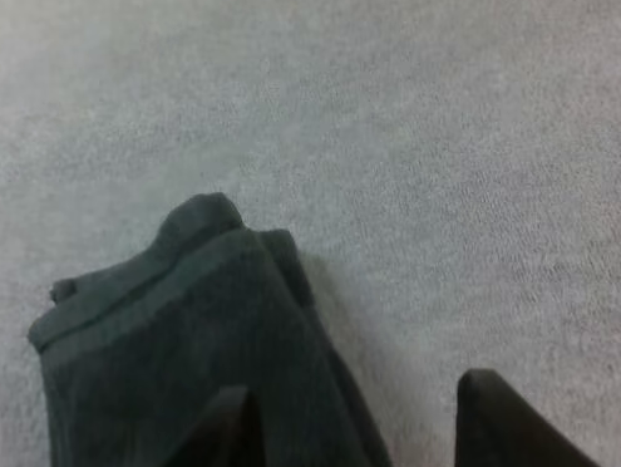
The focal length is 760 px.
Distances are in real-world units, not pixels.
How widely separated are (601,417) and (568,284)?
6.8 centimetres

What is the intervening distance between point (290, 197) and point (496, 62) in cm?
13.9

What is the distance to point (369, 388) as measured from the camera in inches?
15.57

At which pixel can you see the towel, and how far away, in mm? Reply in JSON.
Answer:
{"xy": [188, 369], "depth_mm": 370}

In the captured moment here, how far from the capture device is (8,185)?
0.466 metres

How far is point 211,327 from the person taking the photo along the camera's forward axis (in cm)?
36.4

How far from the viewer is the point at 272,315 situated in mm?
356

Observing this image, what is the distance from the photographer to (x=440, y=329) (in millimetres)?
398

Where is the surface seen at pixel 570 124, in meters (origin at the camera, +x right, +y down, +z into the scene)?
(0.141, -0.059, 0.417)

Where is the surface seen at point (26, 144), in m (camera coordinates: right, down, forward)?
(-0.173, -0.054, 0.472)

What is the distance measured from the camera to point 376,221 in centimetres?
42.1

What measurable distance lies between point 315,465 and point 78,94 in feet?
0.896

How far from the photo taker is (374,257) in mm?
416

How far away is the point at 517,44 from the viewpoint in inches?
17.15

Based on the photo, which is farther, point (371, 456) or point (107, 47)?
point (107, 47)

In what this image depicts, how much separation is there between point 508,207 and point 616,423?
121mm
